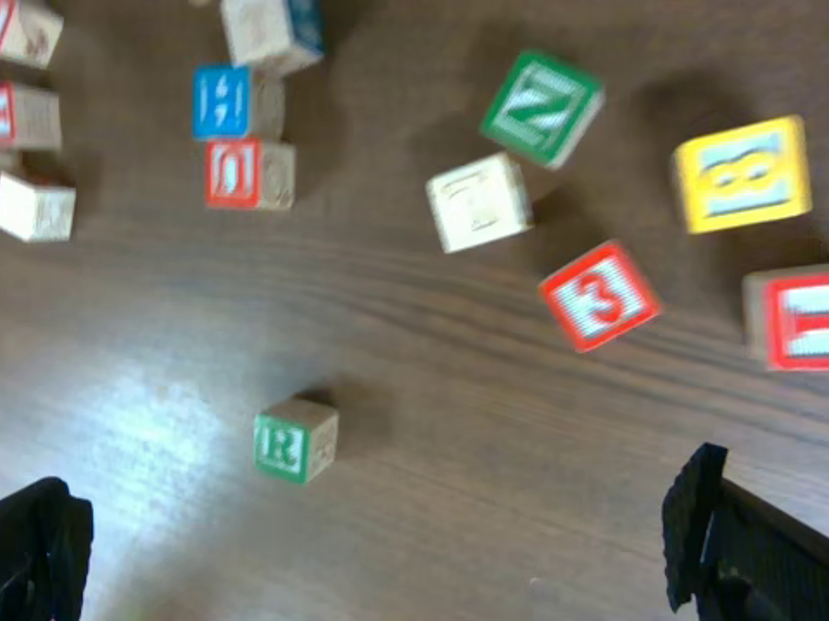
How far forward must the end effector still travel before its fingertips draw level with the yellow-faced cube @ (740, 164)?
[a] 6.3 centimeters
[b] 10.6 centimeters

[b] 10.6 centimeters

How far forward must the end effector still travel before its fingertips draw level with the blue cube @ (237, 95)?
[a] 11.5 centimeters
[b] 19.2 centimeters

[b] 19.2 centimeters

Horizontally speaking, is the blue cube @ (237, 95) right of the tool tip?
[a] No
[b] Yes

[a] No

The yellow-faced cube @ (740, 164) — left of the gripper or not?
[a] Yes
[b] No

[b] No

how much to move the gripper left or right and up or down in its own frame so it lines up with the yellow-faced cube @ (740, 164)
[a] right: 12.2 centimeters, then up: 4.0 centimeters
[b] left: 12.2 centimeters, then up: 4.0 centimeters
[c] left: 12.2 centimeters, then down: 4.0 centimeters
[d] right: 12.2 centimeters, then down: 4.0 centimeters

[a] right: 12.2 centimeters, then up: 4.0 centimeters

